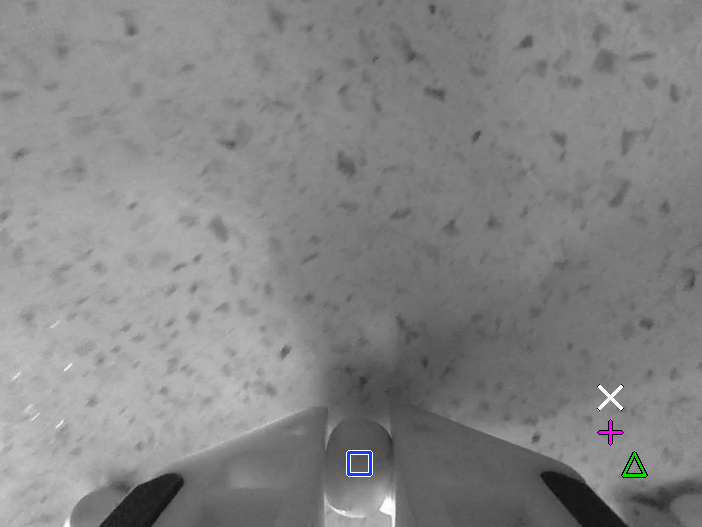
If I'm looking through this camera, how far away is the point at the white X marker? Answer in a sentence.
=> From the viewpoint of this photo, the point at the white X marker is 89 millimeters away.
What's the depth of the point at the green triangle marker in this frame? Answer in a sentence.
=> The depth of the point at the green triangle marker is 98 millimeters.
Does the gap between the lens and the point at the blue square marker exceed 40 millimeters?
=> Yes
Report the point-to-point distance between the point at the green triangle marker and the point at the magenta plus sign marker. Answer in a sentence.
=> Taking depth into account, the point at the green triangle marker and the point at the magenta plus sign marker are 13 millimeters apart.
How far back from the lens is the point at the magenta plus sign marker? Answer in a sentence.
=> Seen from the camera, the point at the magenta plus sign marker lies at a depth of 94 millimeters.
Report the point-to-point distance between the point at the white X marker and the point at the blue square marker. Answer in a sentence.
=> A straight line from the point at the white X marker to the point at the blue square marker would be 54 millimeters long.
